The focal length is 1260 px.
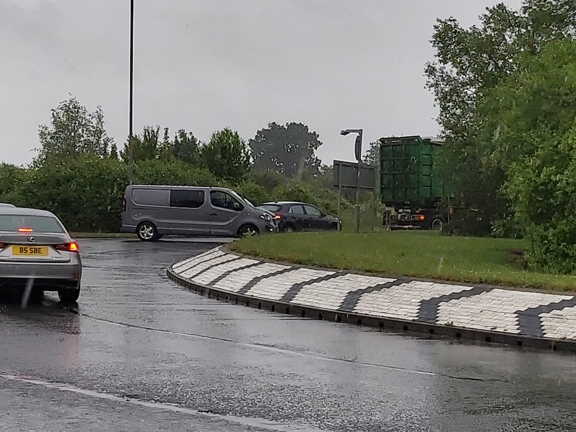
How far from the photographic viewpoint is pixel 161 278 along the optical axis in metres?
26.0

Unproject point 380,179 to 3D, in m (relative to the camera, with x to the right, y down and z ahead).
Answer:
(4.27, -1.70, 58.64)

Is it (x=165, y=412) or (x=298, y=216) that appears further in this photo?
(x=298, y=216)

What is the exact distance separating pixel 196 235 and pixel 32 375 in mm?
35617

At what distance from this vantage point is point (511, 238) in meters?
39.3

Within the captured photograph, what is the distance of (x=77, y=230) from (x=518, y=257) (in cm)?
2985

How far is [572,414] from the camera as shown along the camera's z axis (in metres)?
9.77

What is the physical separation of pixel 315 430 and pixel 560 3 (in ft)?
137

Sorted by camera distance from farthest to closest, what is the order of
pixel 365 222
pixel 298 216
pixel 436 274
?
pixel 365 222
pixel 298 216
pixel 436 274

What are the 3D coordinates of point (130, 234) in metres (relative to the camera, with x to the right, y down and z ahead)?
(-6.57, 0.77, 52.13)

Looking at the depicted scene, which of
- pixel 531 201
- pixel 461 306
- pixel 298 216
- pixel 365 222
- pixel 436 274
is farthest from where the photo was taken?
pixel 365 222

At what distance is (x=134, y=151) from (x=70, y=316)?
51.2m

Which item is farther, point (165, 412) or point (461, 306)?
point (461, 306)

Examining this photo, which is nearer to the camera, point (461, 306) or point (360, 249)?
point (461, 306)

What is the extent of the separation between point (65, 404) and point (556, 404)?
3947mm

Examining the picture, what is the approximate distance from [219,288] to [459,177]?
912 inches

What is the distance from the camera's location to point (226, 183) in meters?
60.5

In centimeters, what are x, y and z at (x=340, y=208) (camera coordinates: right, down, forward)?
(237, -35, 5793)

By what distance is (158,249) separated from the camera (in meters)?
39.3

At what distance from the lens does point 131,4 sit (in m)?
52.5

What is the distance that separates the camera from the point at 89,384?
10.9 m

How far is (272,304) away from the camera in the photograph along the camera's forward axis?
64.3ft

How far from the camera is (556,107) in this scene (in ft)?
100
